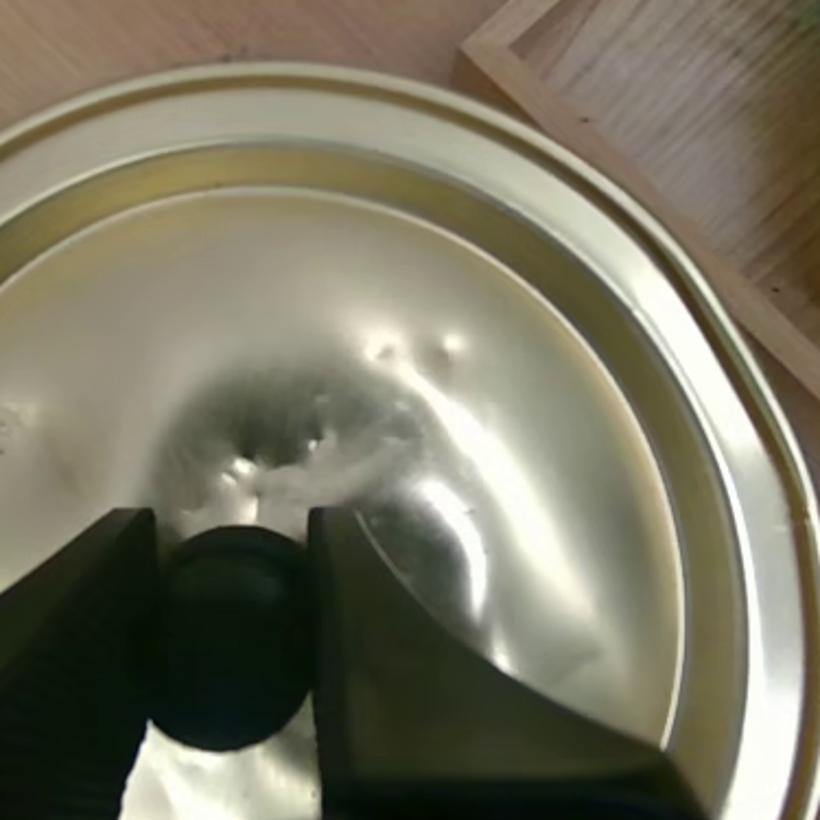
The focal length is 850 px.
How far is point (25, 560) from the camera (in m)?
0.143
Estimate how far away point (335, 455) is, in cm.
14.1
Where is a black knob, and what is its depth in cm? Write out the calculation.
Position in the image: (230, 635)
Edges: (229, 528), (229, 751)
Size in pixels = 751 − 528 = 223 px
Real size ≈ 3.0 cm
Distance = focal length × real size ÷ size in pixels = 850 × 3.0 ÷ 223 = 11.4 cm
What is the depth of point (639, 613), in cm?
14.1
